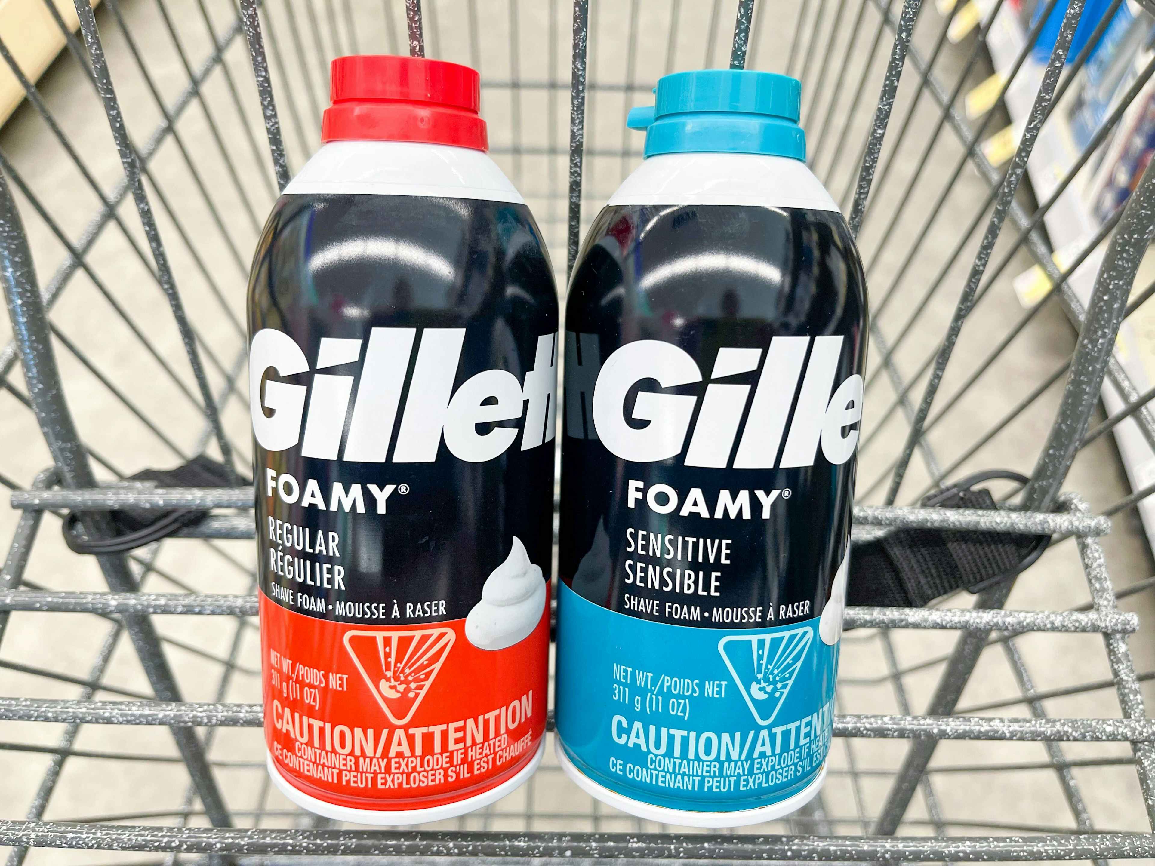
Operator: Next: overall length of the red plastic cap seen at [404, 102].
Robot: 3.4 cm
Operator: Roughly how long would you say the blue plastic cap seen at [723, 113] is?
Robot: 3.9 cm
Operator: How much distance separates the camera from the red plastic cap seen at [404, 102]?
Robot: 26.8 cm
